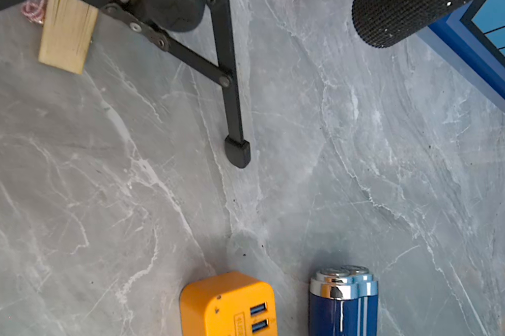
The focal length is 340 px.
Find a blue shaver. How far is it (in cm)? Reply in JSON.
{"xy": [343, 321], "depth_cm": 24.1}
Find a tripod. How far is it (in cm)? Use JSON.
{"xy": [219, 57], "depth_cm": 16.2}
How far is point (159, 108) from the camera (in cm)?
20.2
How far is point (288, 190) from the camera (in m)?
0.255
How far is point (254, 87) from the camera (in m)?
0.239
